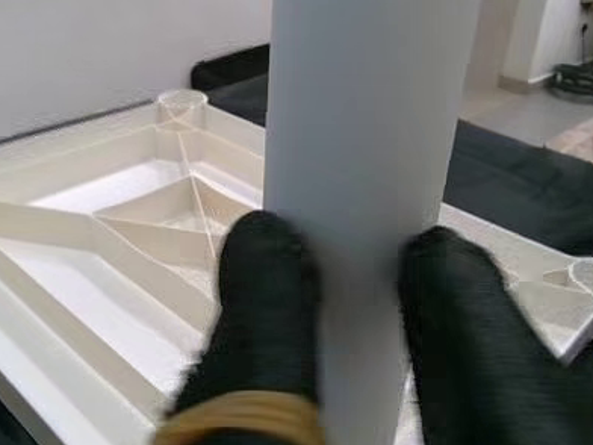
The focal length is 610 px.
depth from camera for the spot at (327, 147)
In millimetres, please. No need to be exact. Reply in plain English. The spot at (327, 147) sits 91 mm from the camera.
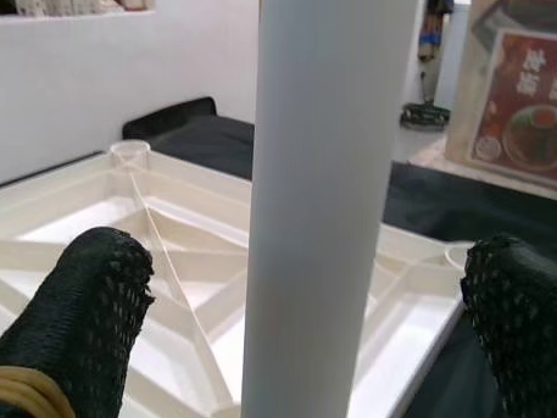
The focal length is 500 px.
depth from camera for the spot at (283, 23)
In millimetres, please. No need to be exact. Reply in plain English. The spot at (283, 23) sits 103 mm from the camera.
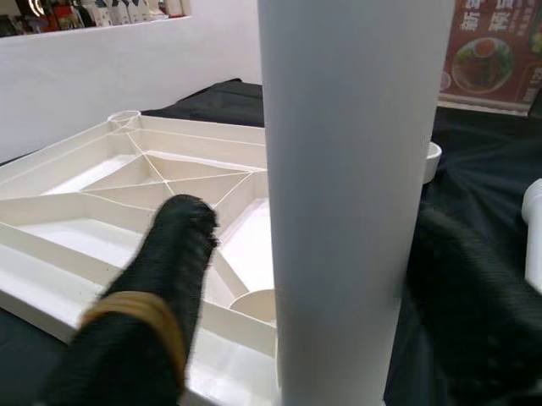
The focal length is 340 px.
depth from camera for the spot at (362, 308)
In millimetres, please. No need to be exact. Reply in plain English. The spot at (362, 308) sits 80 mm from the camera.
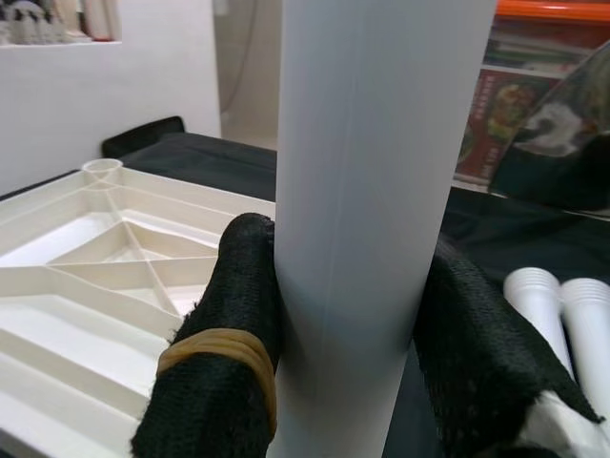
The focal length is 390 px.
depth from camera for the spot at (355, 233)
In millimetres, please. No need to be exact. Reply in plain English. The spot at (355, 233) sits 62 mm from the camera.
